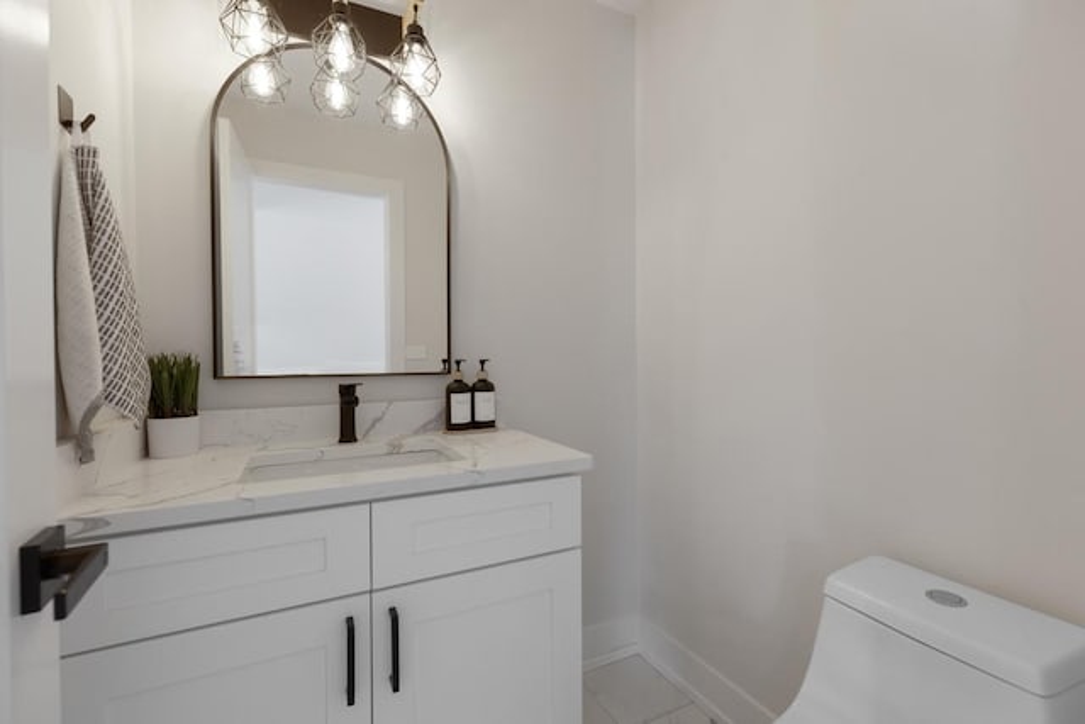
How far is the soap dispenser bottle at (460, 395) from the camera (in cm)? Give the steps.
Edges: (458, 359), (458, 431)
Real span ≈ 22.2 cm
Apparent span = 431 − 359 = 72 px
Focal length ≈ 500 px
Depth = focal length × real span / apparent span = 500 × 22.2 / 72 = 154.2 cm
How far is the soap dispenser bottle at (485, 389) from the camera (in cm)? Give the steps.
Edges: (483, 358), (484, 428)
Real span ≈ 22.1 cm
Apparent span = √((484 − 483)² + (428 − 358)²) = 70 px
Depth = focal length × real span / apparent span = 500 × 22.1 / 70 = 157.9 cm
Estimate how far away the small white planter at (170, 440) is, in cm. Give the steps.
Edges: (147, 437), (200, 437)
Real span ≈ 12.7 cm
Apparent span = 200 − 147 = 53 px
Depth = focal length × real span / apparent span = 500 × 12.7 / 53 = 119.8 cm
